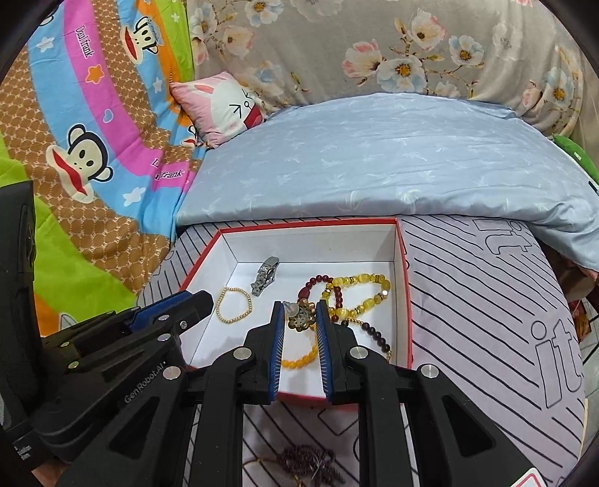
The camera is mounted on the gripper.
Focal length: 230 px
distance camera the silver watch near (265, 277)
(Unit: cm) A rough figure will do.
Answer:
29 centimetres.
Quick one: depth of the spot at pixel (394, 137)? (Unit: cm) A rough figure will do.
Answer:
49 centimetres.
Estimate the distance that separates the spot at pixel (265, 389) and the brass charm near (301, 318). (Unit: cm) A rough figure will do.
Answer:
7 centimetres.
What's the length of the vector from the spot at pixel (221, 142) to the silver watch near (265, 277)? (Unit: cm) A rough figure will do.
Answer:
73 centimetres.
Is the brass charm near (301, 318) nearer to the camera than the spot at pixel (384, 237), or the other way round?
Answer:
The brass charm near (301, 318).
I'd like the distance from the camera to the spot at pixel (221, 142). (Unit: cm) A rough figure will do.
Answer:
79 centimetres.
Can you tell how far the spot at pixel (265, 389) is from the camera? (Unit: cm) A rough figure will do.
Answer:
6 centimetres.
Need depth of the spot at pixel (303, 230) from the camera. (Unit: cm) A rough figure will do.
Answer:
27 centimetres.
